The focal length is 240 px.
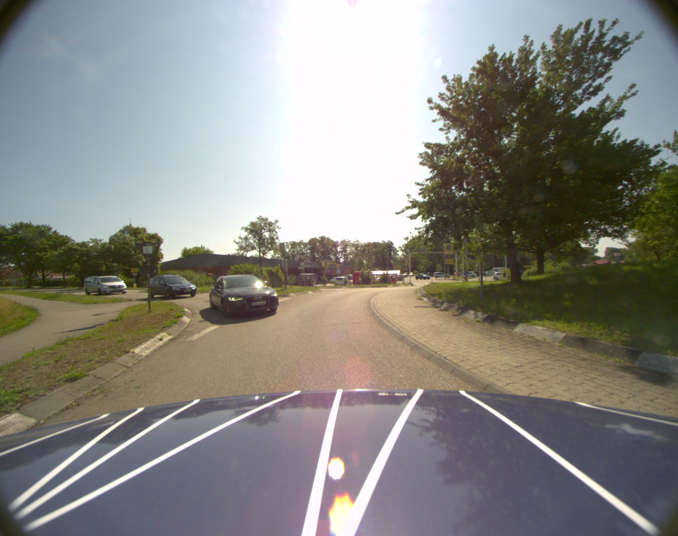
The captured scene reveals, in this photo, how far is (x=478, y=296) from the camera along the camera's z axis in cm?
909

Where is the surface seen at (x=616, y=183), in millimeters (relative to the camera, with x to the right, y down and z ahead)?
(8683, -2733, 7498)

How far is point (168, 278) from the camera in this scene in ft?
55.3

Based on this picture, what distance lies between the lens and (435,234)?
9787 millimetres

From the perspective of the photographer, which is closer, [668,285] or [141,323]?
[668,285]

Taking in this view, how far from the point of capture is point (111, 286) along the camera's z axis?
22723mm

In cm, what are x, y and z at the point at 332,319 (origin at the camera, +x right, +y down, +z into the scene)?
(-26, 155, 759)

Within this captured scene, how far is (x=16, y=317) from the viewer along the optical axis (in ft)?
32.0

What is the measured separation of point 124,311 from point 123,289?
16467 mm

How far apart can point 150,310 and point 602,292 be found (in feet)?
54.9

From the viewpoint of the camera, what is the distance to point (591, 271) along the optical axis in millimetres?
10512

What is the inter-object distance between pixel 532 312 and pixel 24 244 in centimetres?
8111

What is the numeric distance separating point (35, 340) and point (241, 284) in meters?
5.64

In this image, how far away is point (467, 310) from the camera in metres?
6.64

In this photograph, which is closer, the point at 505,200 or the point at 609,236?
the point at 505,200

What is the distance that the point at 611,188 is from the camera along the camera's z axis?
7.93 m

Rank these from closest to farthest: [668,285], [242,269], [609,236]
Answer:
[668,285] → [609,236] → [242,269]

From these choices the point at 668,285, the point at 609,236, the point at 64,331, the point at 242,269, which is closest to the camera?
the point at 668,285

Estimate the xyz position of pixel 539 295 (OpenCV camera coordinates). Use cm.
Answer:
(688, 85, 824)

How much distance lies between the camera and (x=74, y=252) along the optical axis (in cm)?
4065

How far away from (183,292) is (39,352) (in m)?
11.2

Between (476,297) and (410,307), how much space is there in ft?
9.41

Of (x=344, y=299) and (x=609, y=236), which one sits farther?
(x=609, y=236)
